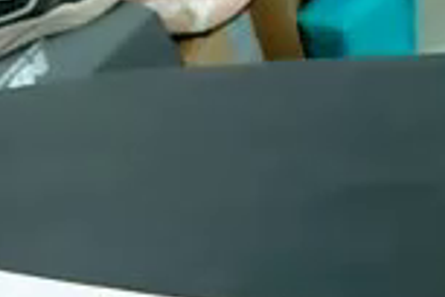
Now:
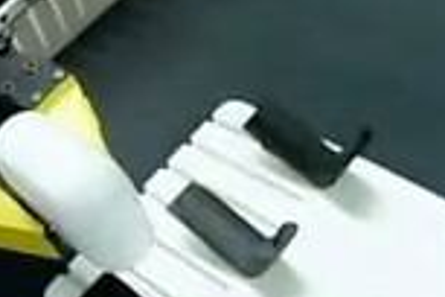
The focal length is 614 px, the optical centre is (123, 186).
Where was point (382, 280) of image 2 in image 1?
out of view
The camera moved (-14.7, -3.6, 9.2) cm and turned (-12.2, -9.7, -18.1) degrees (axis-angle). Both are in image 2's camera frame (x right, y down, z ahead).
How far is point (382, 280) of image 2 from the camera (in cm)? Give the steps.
In image 1: out of view, so can't triangulate
Depth ≈ 26.0 cm
